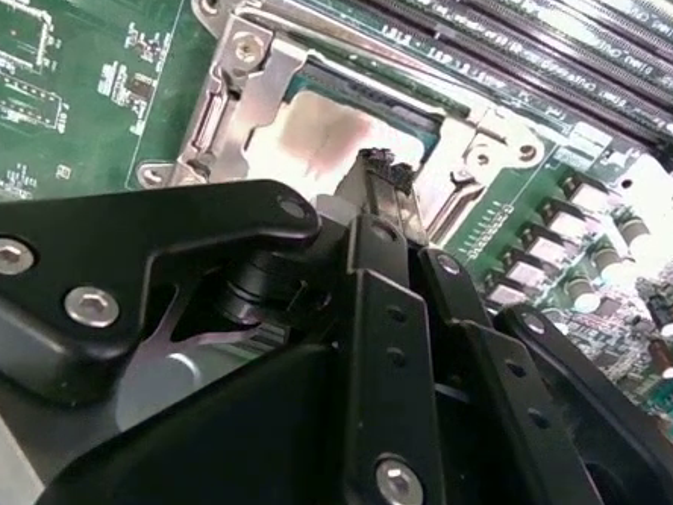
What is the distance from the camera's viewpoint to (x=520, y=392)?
0.288ft

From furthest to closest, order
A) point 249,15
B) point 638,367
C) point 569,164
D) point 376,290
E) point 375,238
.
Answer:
point 638,367 → point 569,164 → point 249,15 → point 375,238 → point 376,290

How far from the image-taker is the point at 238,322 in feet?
0.361

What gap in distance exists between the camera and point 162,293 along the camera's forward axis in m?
0.096

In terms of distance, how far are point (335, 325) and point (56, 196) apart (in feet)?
0.428

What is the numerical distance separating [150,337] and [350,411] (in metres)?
0.040

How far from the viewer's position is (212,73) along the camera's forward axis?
0.501 ft

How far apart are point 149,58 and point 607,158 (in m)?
0.129

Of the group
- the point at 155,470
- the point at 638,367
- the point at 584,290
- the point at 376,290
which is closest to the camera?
the point at 155,470

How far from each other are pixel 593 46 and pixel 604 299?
0.291 feet

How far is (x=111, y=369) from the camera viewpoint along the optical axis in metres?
0.071

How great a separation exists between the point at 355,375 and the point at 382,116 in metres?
0.098

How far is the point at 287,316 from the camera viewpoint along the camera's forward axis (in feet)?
0.371

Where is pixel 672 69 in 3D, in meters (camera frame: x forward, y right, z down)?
(0.148, 0.084, -0.046)

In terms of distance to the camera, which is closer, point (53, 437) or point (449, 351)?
point (53, 437)

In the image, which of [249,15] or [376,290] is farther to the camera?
[249,15]

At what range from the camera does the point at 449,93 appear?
6.20 inches

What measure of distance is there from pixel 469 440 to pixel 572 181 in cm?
10.9

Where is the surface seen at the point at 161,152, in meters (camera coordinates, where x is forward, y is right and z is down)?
(0.174, -0.051, -0.029)

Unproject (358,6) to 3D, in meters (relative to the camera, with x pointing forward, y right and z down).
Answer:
(0.144, 0.005, -0.060)

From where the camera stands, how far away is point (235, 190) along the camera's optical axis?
0.109 metres

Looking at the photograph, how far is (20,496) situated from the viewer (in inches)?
2.61

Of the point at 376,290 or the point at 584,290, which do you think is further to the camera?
the point at 584,290
